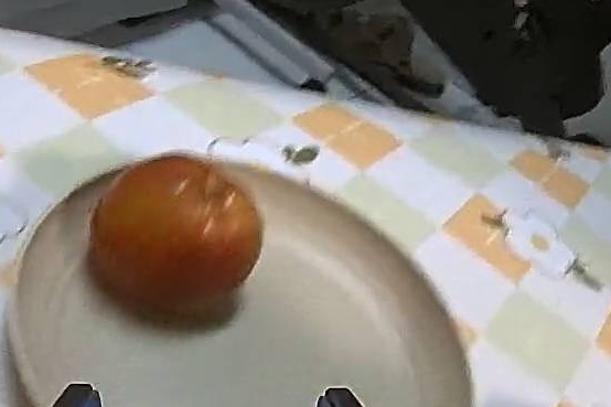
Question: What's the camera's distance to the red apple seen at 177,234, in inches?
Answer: Its depth is about 12.7in.

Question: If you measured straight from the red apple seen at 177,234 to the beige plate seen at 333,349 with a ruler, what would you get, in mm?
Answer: Close to 95mm.

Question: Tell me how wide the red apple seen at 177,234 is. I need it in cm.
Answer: I'd estimate 6.7cm.

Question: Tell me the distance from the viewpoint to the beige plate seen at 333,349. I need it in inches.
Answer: Maybe 14.3in.

